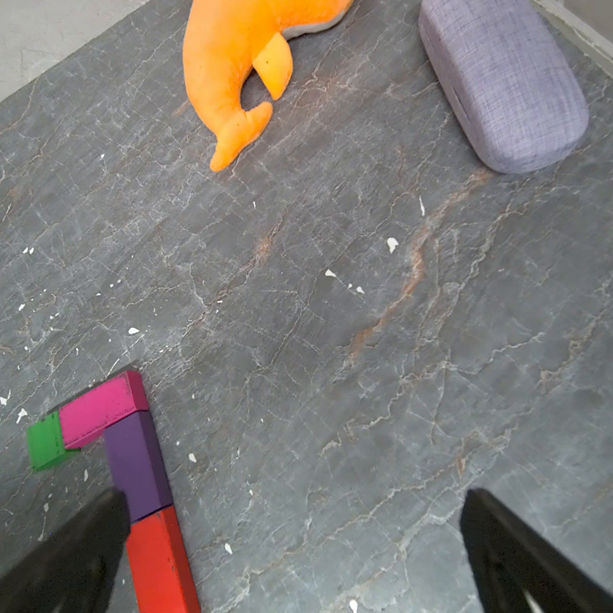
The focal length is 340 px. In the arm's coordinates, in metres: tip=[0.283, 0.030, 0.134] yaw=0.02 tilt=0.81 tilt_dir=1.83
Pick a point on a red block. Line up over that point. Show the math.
Red block: at (156, 547)
Spot straight below the gripper: (350, 463)
Gap right in the image ≈ -0.118 m
Gap up in the image ≈ -0.048 m
Image right, in the arm's axes = (cos(yaw), sin(yaw)) = (cos(0.02), sin(0.02)) = (1.000, 0.020)
Image up, in the arm's axes = (-sin(yaw), cos(yaw)) = (-0.020, 1.000)
Move = gap right * image right + gap up * image up = -0.118 * (1.000, 0.020) + (-0.048) * (-0.020, 1.000) = (-0.117, -0.050) m
Goal = tip + move = (0.283, 0.030) + (-0.117, -0.050) = (0.166, -0.020) m
Distance to move = sqrt((-0.117)^2 + (-0.050)^2) = 0.127 m
Lined up before moving (within 0.02 m)? 0.127 >= 0.02, so no
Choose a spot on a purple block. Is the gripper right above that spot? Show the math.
Purple block: at (136, 463)
Spot straight below the gripper: (350, 463)
Gap right in the image ≈ -0.139 m
Gap up in the image ≈ -0.003 m
Image right, in the arm's axes = (cos(yaw), sin(yaw)) = (cos(0.02), sin(0.02)) = (1.000, 0.020)
Image up, in the arm's axes = (-sin(yaw), cos(yaw)) = (-0.020, 1.000)
Move = gap right * image right + gap up * image up = -0.139 * (1.000, 0.020) + (-0.003) * (-0.020, 1.000) = (-0.139, -0.006) m
Goal = tip + move = (0.283, 0.030) + (-0.139, -0.006) = (0.144, 0.024) m
Distance to move = sqrt((-0.139)^2 + (-0.006)^2) = 0.139 m
Lined up (within 0.02 m)? 0.139 >= 0.02, so no
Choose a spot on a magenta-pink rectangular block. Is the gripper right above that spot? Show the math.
Magenta-pink rectangular block: at (115, 399)
Spot straight below the gripper: (350, 463)
Gap right in the image ≈ -0.161 m
Gap up in the image ≈ 0.035 m
Image right, in the arm's axes = (cos(yaw), sin(yaw)) = (cos(0.02), sin(0.02)) = (1.000, 0.020)
Image up, in the arm's axes = (-sin(yaw), cos(yaw)) = (-0.020, 1.000)
Move = gap right * image right + gap up * image up = -0.161 * (1.000, 0.020) + 0.035 * (-0.020, 1.000) = (-0.162, 0.032) m
Goal = tip + move = (0.283, 0.030) + (-0.162, 0.032) = (0.121, 0.062) m
Distance to move = sqrt((-0.162)^2 + 0.032^2) = 0.165 m
Lined up (within 0.02 m)? 0.165 >= 0.02, so no
